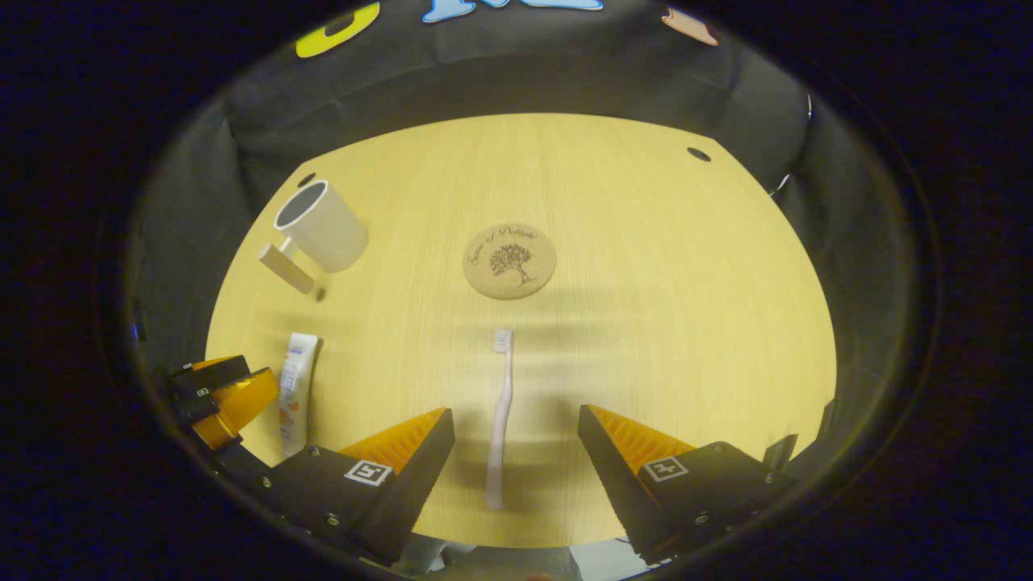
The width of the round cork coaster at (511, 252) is 3.8in.
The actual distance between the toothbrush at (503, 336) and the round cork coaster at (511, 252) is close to 3.8in.
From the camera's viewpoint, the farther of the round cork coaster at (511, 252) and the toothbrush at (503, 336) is the round cork coaster.
